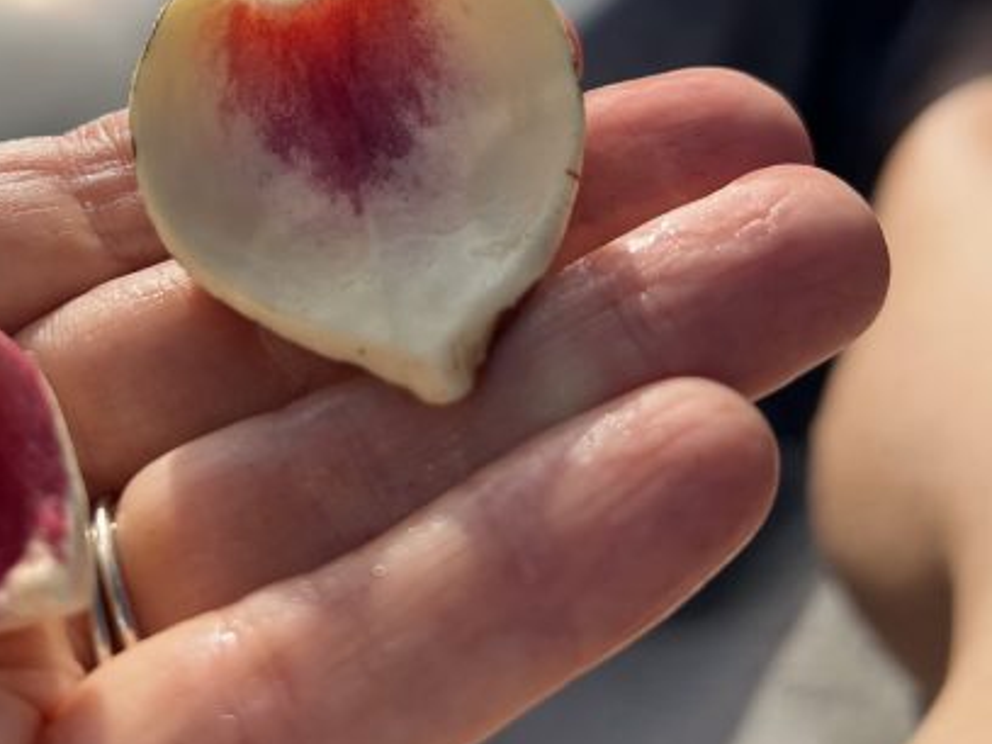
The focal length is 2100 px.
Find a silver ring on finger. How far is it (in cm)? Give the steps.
Pixel: (110, 587)
Edges: (100, 499), (115, 652)
Apparent size = √((115 − 100)² + (652 − 499)²) = 154 px
Actual size ≈ 1.4 cm
Distance from the camera = focal length × actual size ÷ apparent size = 2100 × 1.4 ÷ 154 = 19.1 cm
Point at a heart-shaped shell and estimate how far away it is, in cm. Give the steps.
Pixel: (365, 144)
Edges: (137, 164), (579, 130)
Apparent size = √((579 − 137)² + (164 − 130)²) = 443 px
Actual size ≈ 4.3 cm
Distance from the camera = focal length × actual size ÷ apparent size = 2100 × 4.3 ÷ 443 = 20.4 cm
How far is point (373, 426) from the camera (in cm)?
18.9
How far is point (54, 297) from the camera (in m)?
0.213
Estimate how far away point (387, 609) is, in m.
0.171
